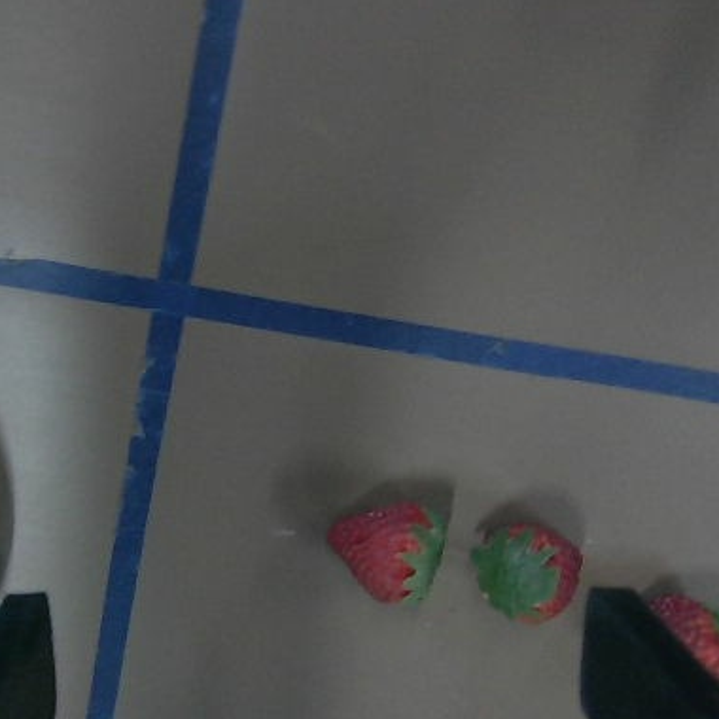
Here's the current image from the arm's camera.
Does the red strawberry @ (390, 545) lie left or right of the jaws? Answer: right
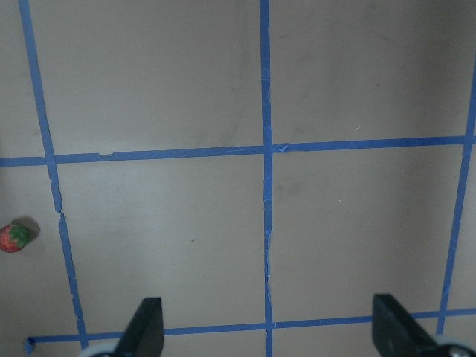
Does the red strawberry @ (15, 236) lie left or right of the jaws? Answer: left
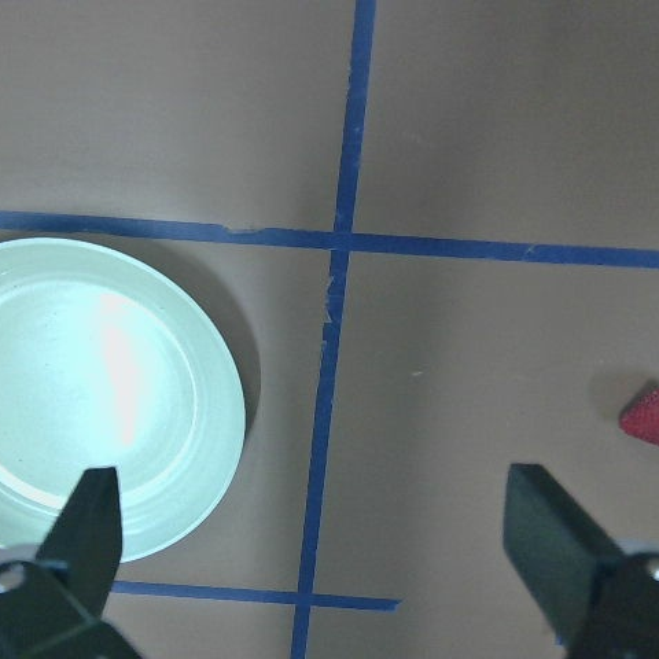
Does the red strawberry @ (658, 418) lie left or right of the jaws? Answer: right
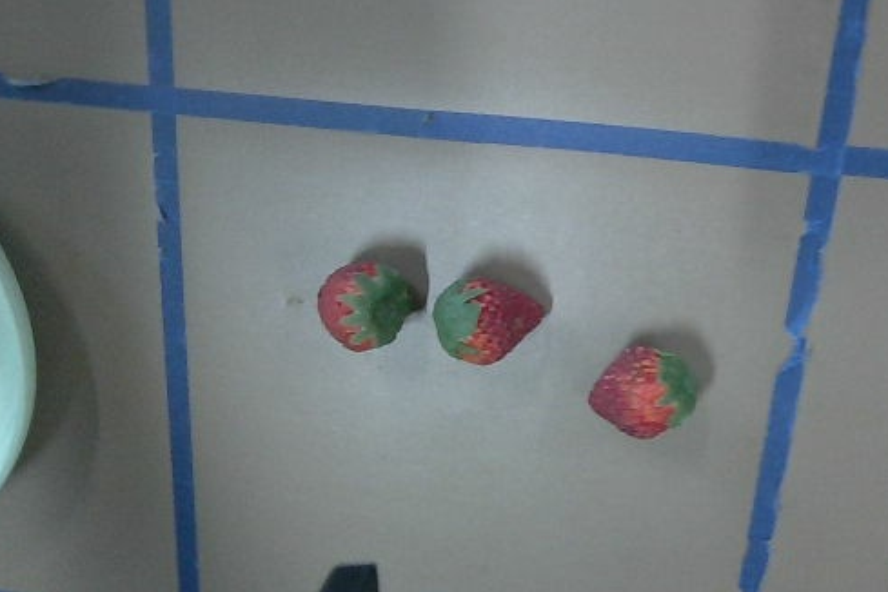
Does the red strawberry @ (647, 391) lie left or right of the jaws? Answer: right
